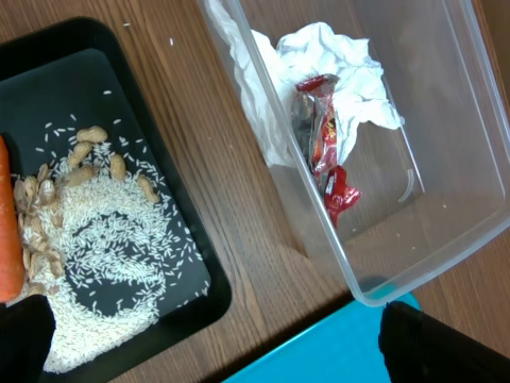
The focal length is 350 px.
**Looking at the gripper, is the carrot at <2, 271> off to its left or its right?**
left

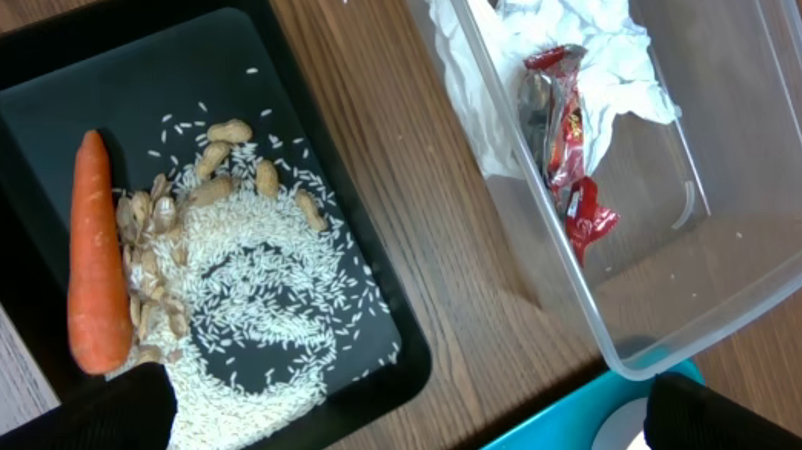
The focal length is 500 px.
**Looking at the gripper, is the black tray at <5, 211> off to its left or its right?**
left

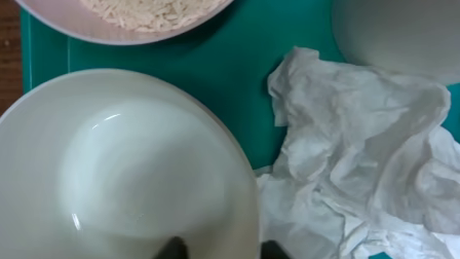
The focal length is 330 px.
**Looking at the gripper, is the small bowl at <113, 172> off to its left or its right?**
left

